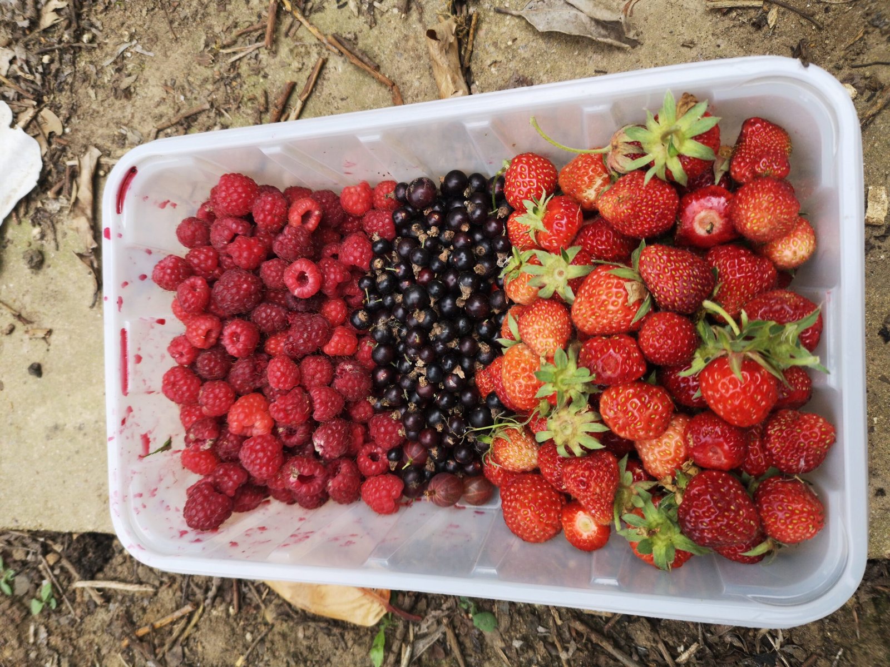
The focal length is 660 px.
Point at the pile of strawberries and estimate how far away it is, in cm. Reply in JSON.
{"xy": [658, 345], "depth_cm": 20.8}
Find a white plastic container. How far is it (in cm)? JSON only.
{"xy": [481, 532], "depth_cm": 26.8}
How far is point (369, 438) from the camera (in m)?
0.29
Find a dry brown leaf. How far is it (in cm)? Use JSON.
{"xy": [336, 600], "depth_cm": 30.2}
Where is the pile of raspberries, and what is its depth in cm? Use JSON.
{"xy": [277, 349], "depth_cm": 27.5}
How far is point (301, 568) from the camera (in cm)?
24.9
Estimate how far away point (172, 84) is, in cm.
33.8
